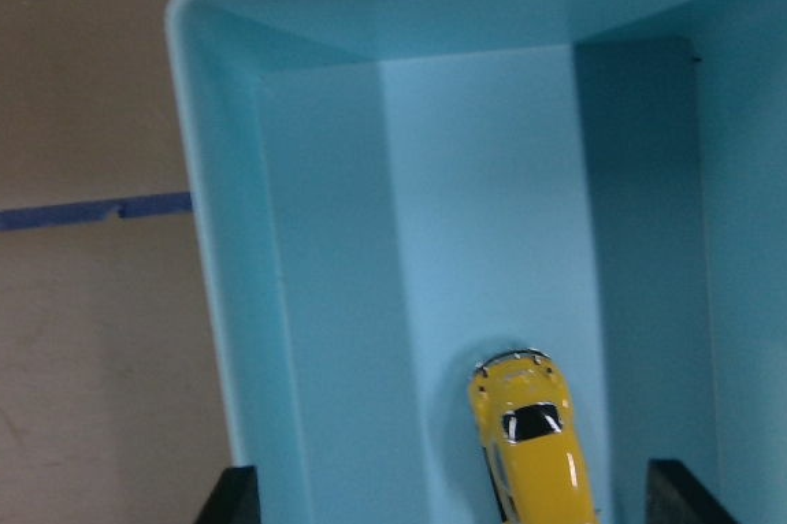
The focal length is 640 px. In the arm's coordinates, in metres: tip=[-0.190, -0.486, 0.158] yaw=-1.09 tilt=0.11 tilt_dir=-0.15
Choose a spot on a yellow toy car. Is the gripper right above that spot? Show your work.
Yellow toy car: at (518, 391)
Going straight down, the gripper lands at: (404, 356)
Error right in the picture ~ 0.051 m
Error up in the picture ~ -0.013 m
Picture right, in the arm's axes = (cos(yaw), sin(yaw)) = (cos(-1.09), sin(-1.09)) = (0.462, -0.887)
Picture up, in the arm's axes = (-sin(yaw), cos(yaw)) = (0.887, 0.462)
Move = error right * picture right + error up * picture up = 0.051 * (0.462, -0.887) + (-0.013) * (0.887, 0.462) = (0.012, -0.051) m
Target = tip + move = (-0.190, -0.486) + (0.012, -0.051) = (-0.178, -0.537) m
Distance to move = sqrt(0.012**2 + (-0.051)**2) = 0.052 m
Lined up (within 0.02 m)? 0.052 >= 0.02, so no
